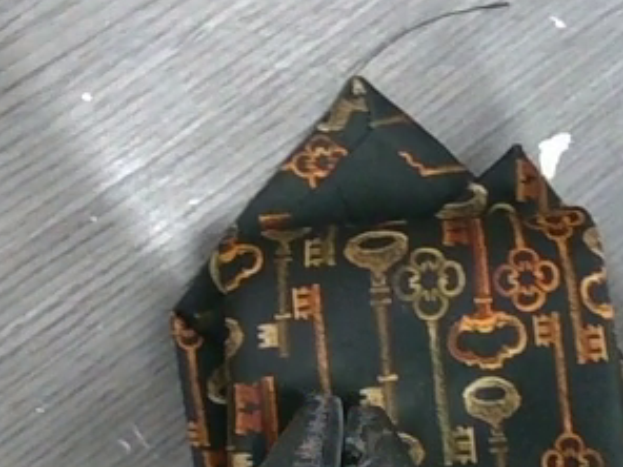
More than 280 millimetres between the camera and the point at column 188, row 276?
No.

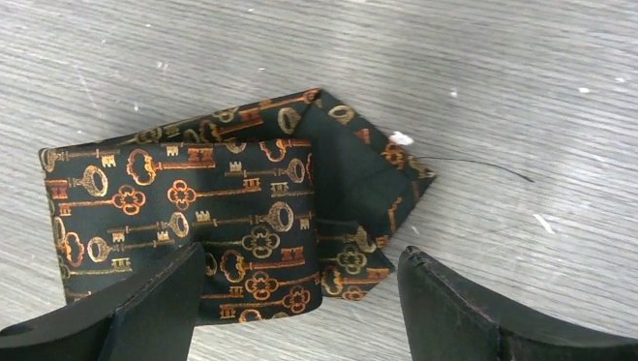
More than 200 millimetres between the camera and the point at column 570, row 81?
No.

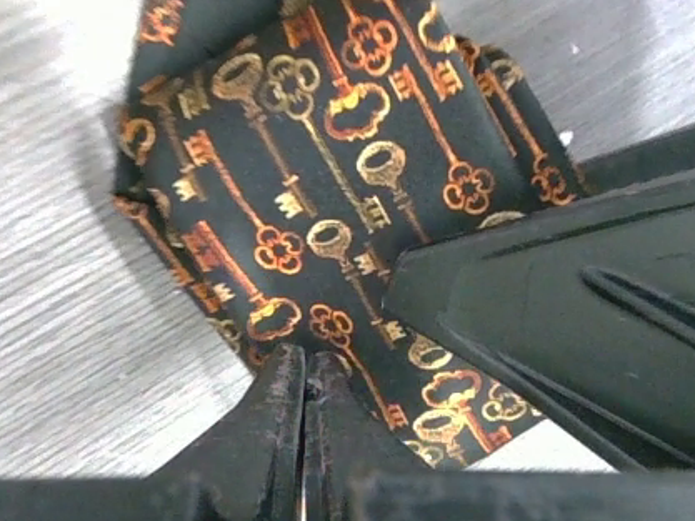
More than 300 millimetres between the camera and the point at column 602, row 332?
No.

